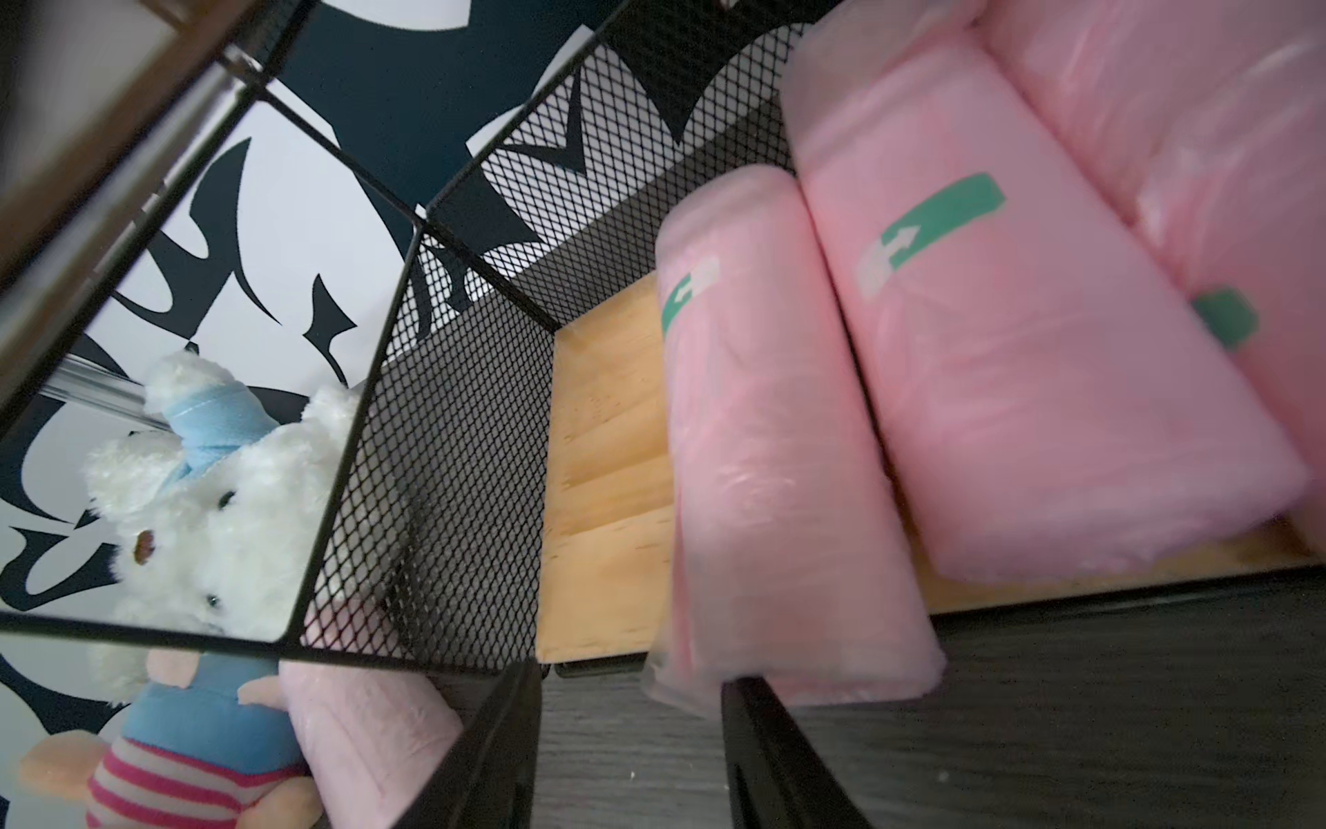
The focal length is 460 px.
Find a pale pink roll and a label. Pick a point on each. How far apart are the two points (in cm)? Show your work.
Pale pink roll: pixel (1084, 441), depth ≈ 6.7 cm
Label: pixel (974, 197), depth ≈ 8.7 cm
Difference across the image ≈ 4.2 cm
Depth difference = 8.7 - 6.7 = 2.0 cm
Straight-line distance = sqrt(difference across the image^2 + depth difference^2) = sqrt(4.2^2 + 2.0^2) = 4.7 cm
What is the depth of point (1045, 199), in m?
0.083
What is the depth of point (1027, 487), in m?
0.070
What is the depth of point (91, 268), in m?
0.085
